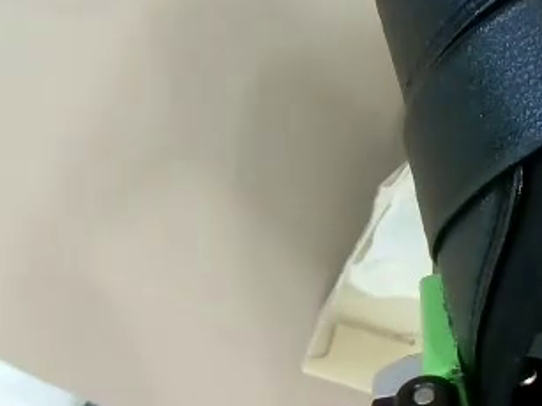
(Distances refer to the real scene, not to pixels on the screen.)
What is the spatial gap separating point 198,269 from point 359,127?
15.6 cm

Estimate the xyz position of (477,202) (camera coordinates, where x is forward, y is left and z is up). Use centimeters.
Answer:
(9.5, -3.1, 0.0)

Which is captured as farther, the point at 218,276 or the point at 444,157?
the point at 218,276

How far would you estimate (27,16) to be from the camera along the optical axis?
0.41 metres

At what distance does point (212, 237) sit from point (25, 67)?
17.7 cm

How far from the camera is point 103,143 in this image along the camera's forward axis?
1.423ft

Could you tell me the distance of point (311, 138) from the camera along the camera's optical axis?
0.41 m

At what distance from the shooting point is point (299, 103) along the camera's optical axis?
398mm

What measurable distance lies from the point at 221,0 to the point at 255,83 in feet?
0.18

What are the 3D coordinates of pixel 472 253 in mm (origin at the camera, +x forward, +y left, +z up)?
(96, -31, -8)

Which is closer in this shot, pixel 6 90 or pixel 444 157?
pixel 444 157

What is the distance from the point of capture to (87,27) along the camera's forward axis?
1.317 feet

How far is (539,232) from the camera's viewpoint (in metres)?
0.09

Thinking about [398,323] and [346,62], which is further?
[398,323]

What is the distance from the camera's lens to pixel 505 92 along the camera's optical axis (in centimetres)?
8.9

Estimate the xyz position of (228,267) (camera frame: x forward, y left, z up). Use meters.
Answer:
(0.455, 0.031, -0.046)

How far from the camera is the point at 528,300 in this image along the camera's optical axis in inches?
3.54

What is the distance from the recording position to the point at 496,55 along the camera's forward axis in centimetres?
9.1

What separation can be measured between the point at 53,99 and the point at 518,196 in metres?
0.39

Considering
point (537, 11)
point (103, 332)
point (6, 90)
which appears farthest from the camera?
point (103, 332)

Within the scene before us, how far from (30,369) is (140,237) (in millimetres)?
193

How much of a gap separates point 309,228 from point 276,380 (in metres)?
0.14

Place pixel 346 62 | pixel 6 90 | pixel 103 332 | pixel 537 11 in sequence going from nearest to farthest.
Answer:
pixel 537 11 → pixel 346 62 → pixel 6 90 → pixel 103 332
